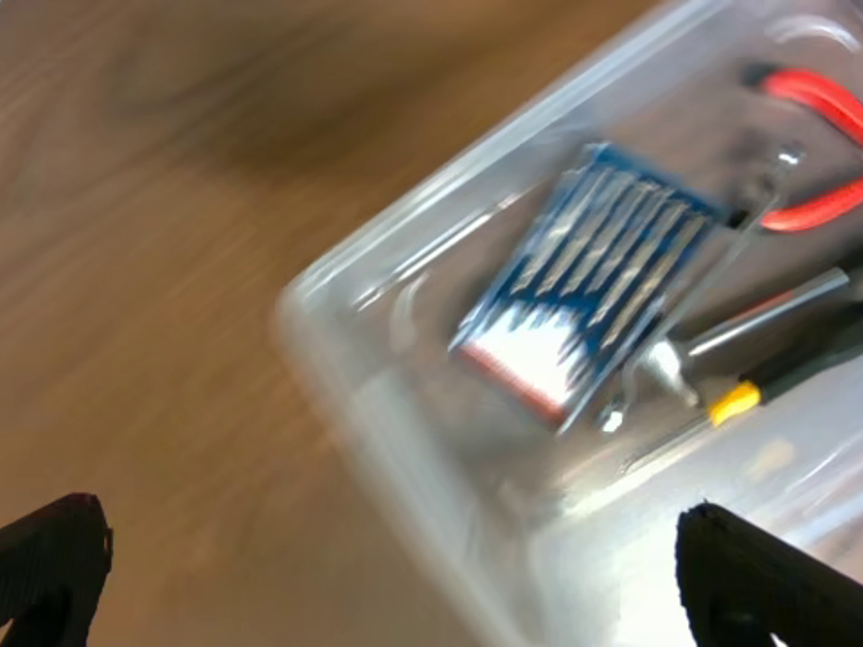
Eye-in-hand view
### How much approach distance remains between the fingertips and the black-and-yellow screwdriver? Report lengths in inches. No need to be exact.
Still 7 inches.

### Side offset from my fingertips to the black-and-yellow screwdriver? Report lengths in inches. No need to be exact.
That's 9 inches right.

